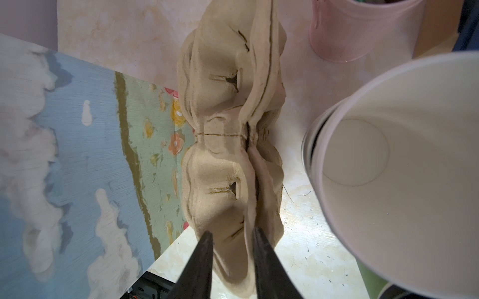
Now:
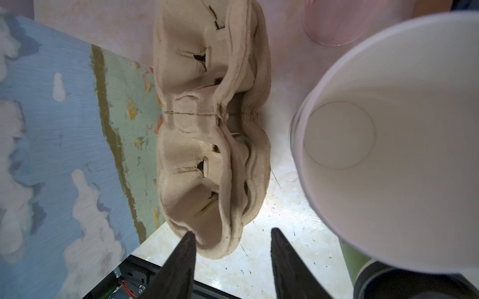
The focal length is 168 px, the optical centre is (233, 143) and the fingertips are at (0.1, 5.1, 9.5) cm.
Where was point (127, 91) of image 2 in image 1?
[144, 112]
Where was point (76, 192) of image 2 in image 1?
[99, 210]
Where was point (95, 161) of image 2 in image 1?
[115, 179]
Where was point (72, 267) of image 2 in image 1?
[94, 285]
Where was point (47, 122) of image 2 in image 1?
[75, 146]
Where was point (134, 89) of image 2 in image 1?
[151, 109]
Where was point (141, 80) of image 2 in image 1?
[157, 100]
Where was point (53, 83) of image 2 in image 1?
[82, 109]
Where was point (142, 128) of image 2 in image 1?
[157, 145]
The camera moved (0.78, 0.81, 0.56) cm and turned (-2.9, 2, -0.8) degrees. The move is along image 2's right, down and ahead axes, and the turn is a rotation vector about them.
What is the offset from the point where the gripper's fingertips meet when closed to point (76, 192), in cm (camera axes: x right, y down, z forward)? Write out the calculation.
Match in image 1: (99, 210)
Lens distortion: small
Without the rotation = (99, 210) rotated by (2.9, -2, 0.8) degrees = (91, 200)
Parallax in x = 91 - 76 = 15 px
Pixels from centre = 91 - 233 = -142 px
Depth = (focal length * move right - pixels from centre * move ahead) / parallax = (168 * 0.78 - (-142) * 0.56) / 15 = (131.04 - (-79.52)) / 15 = 210.56 / 15 = 14.0 cm
Right of the camera: about -13.1 cm
Down from the camera: about 3.8 cm
From the fingertips = (right, down, depth) - fingertips = (-13.1, 3.8, 14.0) - (0.1, 5.1, 9.5) = (-13.2, -1.3, 4.5) cm
Between the fingers? no
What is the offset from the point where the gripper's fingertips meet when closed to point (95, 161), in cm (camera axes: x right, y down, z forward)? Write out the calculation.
Match in image 1: (115, 179)
Lens distortion: small
Without the rotation = (115, 179) rotated by (2.9, -2, 0.8) degrees = (107, 169)
Parallax in x = 107 - 95 = 12 px
Pixels from centre = 107 - 233 = -126 px
Depth = (focal length * move right - pixels from centre * move ahead) / parallax = (168 * 0.78 - (-126) * 0.56) / 12 = (131.04 - (-70.56)) / 12 = 201.6 / 12 = 16.8 cm
Right of the camera = (x - centre x) * depth / focal length = (95 - 233) * 16.8 / 168 = -13.8 cm
Down from the camera = (y - centre y) * depth / focal length = (161 - 143) * 16.8 / 168 = 1.8 cm
From the fingertips = (right, down, depth) - fingertips = (-13.8, 1.8, 16.8) - (0.1, 5.1, 9.5) = (-13.9, -3.3, 7.3) cm
Between the fingers? no
